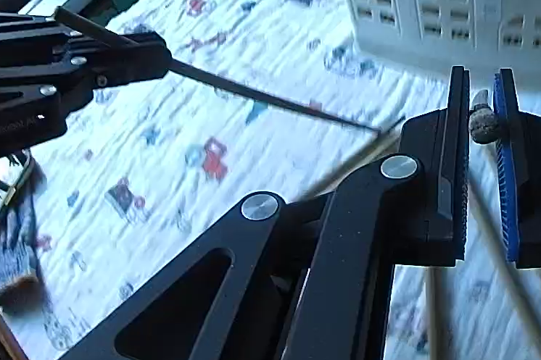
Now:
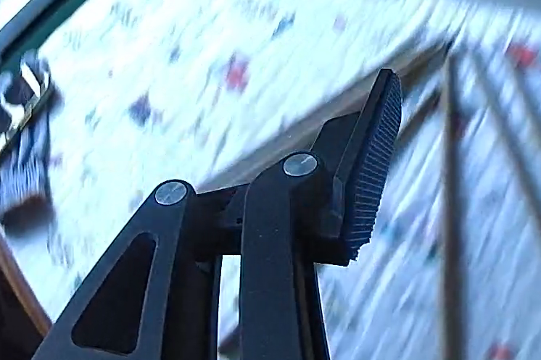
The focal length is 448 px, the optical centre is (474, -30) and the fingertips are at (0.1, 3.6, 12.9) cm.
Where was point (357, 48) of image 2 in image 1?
[333, 134]
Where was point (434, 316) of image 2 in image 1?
out of view
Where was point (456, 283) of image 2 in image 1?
out of view
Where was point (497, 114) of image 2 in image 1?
[479, 202]
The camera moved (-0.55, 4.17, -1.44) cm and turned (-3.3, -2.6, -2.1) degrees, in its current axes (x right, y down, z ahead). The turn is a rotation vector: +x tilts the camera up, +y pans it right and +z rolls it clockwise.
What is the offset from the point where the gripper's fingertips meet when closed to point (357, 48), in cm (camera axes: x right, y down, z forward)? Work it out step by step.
Match in image 1: (333, 134)
Lens distortion: too large to triangulate
Estimated depth ≈ 33.9 cm
Right of the camera ≈ -9.2 cm
Down from the camera ≈ 6.1 cm
Offset = (right, down, depth) - fingertips = (-9.2, 6.1, 33.9) - (0.1, 3.6, 12.9) = (-9.3, 2.5, 21.0) cm
If I closed now, would that point be between the fingertips? no
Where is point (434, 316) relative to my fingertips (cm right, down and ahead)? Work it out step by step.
Match in image 1: out of view, so can't triangulate
Estimated depth ≈ 18.2 cm
Right of the camera ≈ -2.1 cm
Down from the camera ≈ 18.2 cm
Offset = (right, down, depth) - fingertips = (-2.1, 18.2, 18.2) - (0.1, 3.6, 12.9) = (-2.2, 14.6, 5.3) cm
If I closed now, would that point be between the fingertips? no
